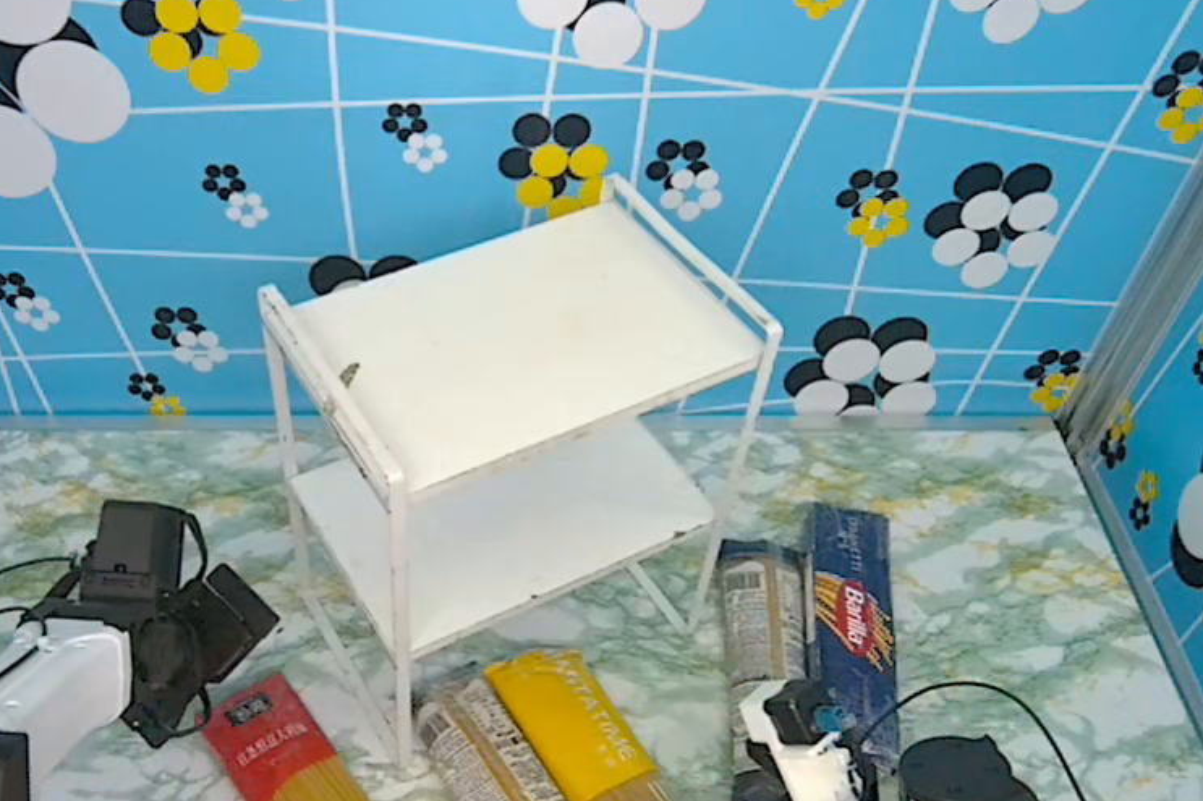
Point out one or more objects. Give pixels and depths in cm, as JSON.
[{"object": "clear blue spaghetti bag", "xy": [486, 767], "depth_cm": 94.2}, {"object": "clear dark spaghetti bag", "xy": [765, 588], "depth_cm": 105.5}, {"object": "white metal two-tier shelf", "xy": [483, 428], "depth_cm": 76.6}, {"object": "dark blue spaghetti box", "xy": [837, 541], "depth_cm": 108.3}]
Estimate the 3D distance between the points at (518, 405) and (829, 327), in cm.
54.2
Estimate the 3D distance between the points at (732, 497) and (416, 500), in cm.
52.6
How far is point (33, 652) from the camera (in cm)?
63.6
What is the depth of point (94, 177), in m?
1.05
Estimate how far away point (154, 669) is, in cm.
72.9
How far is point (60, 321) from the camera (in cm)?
118.0
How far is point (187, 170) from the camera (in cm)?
104.8
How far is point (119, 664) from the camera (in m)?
0.68
